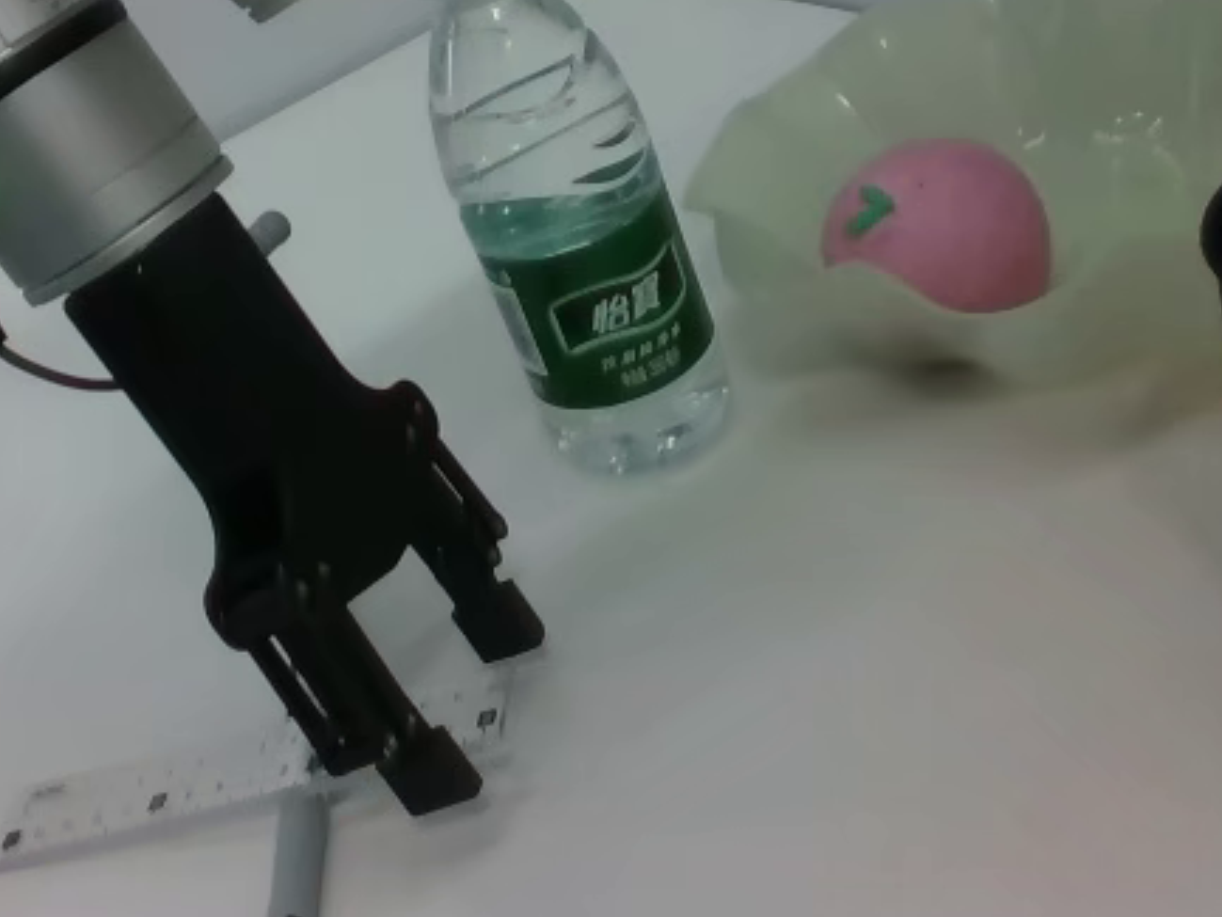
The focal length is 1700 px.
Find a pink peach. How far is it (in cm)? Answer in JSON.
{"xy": [935, 224], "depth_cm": 48.5}
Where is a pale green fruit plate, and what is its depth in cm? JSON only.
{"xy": [1130, 49], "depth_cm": 57.6}
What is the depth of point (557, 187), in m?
0.48
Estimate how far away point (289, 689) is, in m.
0.39
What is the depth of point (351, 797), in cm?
44.5
